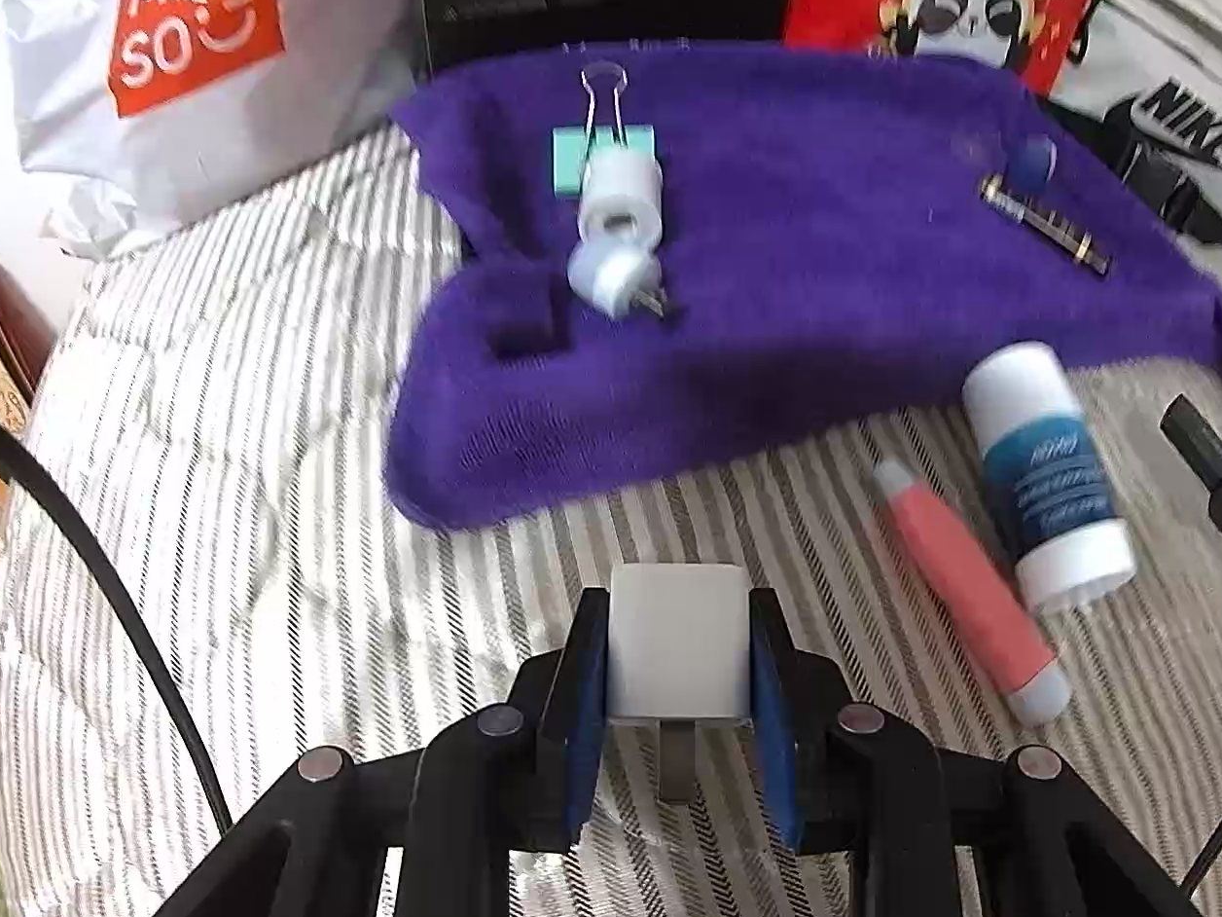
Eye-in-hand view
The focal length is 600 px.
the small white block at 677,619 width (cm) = 2.5
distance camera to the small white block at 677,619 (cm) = 10.2
